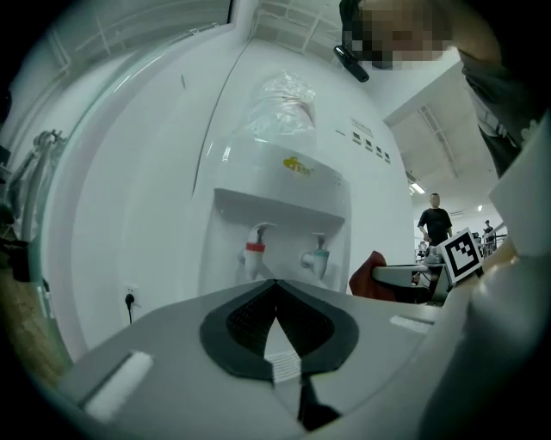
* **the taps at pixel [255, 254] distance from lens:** 5.9 inches
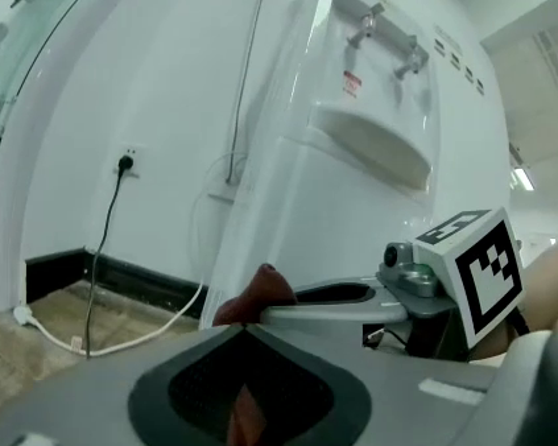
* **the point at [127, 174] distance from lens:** 17.2 inches
